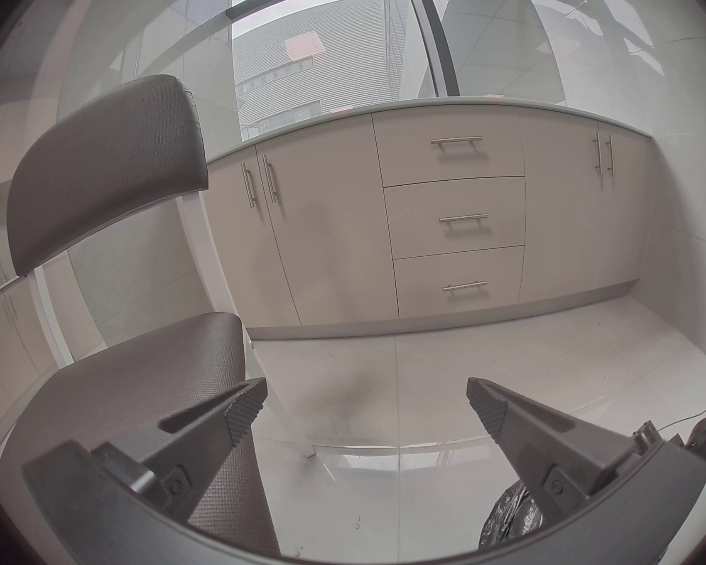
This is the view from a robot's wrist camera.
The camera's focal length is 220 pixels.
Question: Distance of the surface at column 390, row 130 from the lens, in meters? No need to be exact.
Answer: 0.52 m

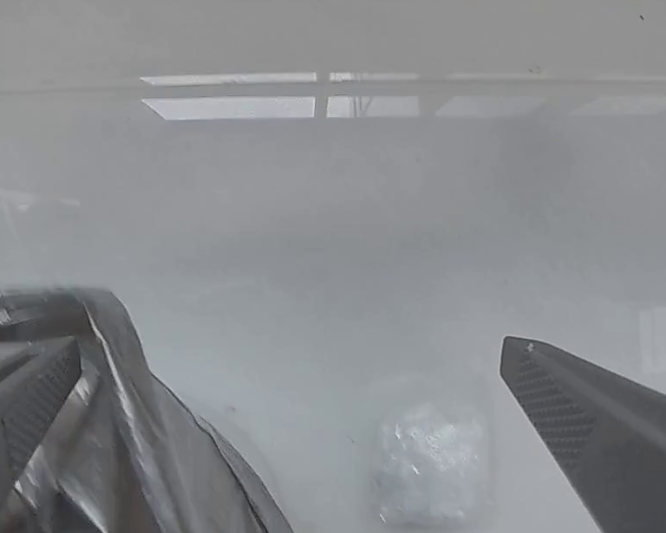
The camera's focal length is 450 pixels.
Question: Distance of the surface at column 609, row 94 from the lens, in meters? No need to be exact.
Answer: 0.32 m

